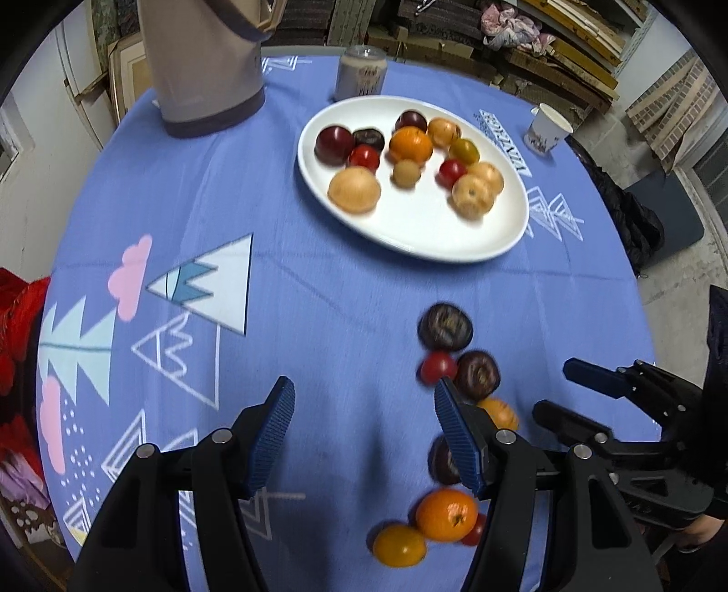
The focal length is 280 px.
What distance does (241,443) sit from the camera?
2.91 inches

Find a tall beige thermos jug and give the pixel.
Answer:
(204, 68)

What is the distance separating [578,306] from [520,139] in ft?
1.05

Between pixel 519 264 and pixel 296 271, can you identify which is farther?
pixel 519 264

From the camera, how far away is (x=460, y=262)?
256 mm

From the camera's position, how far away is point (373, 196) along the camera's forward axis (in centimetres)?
22.7

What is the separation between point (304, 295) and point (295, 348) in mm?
44

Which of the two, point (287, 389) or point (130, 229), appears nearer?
point (287, 389)

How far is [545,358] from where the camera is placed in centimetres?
24.0

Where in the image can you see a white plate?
[409, 246]

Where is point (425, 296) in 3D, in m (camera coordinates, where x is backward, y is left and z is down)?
(-0.238, -0.052, -0.012)

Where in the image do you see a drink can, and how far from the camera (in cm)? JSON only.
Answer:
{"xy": [361, 77], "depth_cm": 26.4}

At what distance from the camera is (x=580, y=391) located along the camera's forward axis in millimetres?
236

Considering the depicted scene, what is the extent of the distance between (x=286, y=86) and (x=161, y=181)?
0.793 feet

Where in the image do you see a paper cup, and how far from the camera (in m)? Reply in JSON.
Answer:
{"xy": [546, 130], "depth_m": 0.322}

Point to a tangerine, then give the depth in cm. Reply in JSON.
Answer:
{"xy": [446, 514], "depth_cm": 15.0}

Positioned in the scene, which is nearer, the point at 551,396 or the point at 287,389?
the point at 287,389

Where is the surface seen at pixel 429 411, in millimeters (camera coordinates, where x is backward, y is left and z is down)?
(-207, -51, 80)

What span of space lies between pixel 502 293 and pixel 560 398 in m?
0.13

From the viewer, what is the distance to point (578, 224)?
0.33 meters

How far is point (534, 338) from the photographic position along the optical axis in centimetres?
24.5

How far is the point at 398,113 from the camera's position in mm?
299
